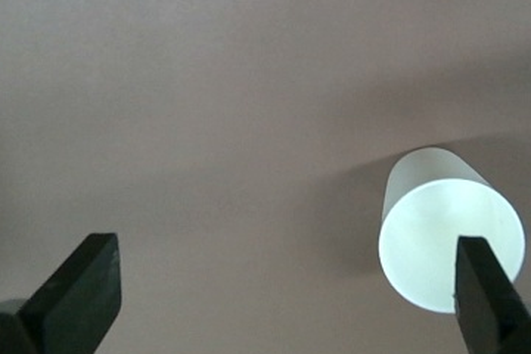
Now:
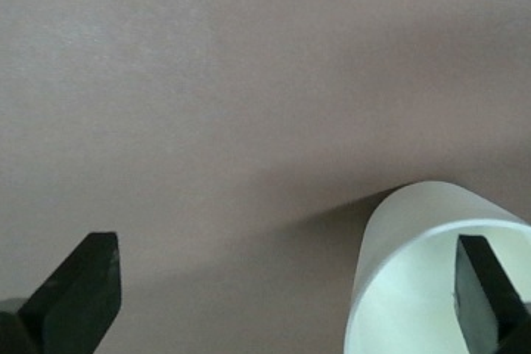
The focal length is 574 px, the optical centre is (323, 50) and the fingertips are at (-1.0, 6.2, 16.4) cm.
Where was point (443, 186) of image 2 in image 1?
[439, 152]
